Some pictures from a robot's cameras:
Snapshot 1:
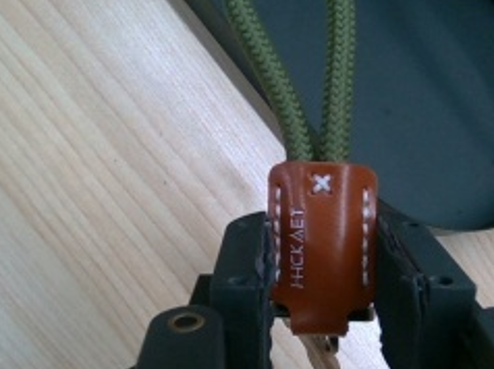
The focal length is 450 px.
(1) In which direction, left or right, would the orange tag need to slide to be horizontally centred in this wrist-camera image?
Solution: left
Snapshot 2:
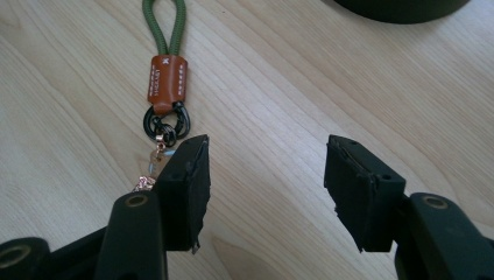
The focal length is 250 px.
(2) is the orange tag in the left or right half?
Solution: left
